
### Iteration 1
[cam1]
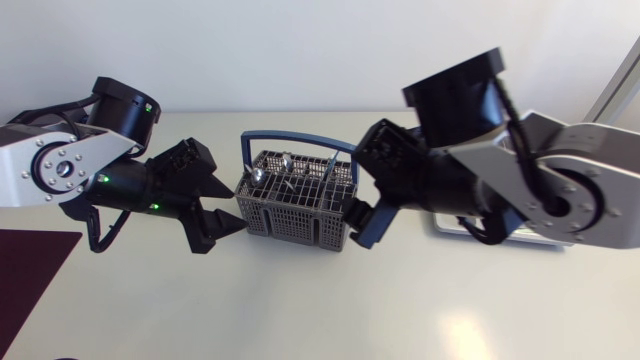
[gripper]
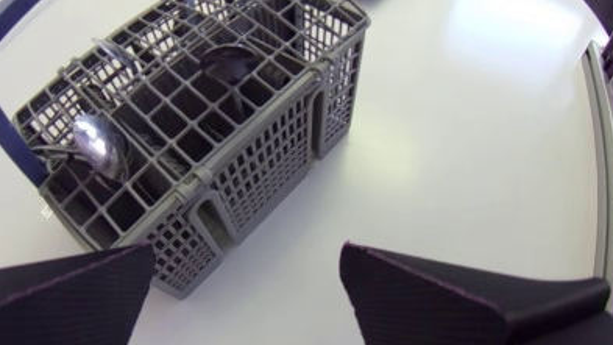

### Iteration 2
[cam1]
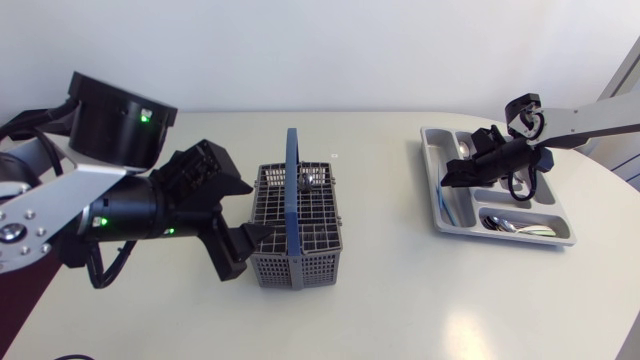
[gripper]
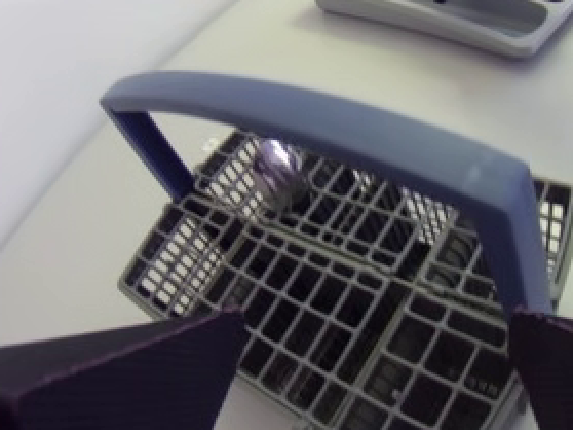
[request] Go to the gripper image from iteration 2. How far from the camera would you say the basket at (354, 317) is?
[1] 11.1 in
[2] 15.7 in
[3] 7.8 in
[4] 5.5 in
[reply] 3
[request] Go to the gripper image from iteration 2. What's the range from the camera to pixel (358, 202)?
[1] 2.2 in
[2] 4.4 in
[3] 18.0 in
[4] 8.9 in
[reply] 4
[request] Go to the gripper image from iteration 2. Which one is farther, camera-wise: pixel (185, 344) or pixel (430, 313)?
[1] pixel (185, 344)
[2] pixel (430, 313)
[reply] 2
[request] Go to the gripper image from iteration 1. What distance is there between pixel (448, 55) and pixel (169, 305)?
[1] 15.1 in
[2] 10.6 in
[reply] 1
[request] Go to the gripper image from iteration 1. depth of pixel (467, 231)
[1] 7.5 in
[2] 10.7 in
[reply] 2
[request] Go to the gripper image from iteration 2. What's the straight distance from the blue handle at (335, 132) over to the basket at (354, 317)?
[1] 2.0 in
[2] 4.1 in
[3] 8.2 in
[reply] 2
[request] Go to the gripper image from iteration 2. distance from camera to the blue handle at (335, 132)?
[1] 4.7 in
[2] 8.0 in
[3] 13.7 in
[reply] 1
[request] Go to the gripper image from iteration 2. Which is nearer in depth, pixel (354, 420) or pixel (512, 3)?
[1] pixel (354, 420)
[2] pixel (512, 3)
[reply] 1
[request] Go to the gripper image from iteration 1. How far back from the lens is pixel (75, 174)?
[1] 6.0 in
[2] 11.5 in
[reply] 1
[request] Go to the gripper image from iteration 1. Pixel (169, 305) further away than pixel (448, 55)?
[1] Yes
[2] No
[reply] 2
